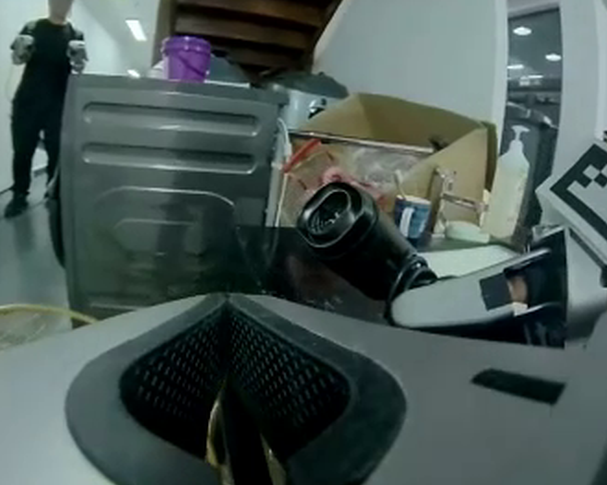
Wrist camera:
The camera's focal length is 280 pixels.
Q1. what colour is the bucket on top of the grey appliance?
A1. The bucket is purple.

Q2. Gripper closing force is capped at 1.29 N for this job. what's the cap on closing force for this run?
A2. The closing force is capped at 1.29 N.

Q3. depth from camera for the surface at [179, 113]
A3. Roughly 51.3 centimeters

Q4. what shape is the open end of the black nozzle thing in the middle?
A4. rounded oval

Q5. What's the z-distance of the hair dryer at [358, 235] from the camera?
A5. Roughly 22.1 centimeters

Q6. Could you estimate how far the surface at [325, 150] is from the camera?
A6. Roughly 63.2 centimeters

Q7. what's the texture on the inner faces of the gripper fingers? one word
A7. perforated

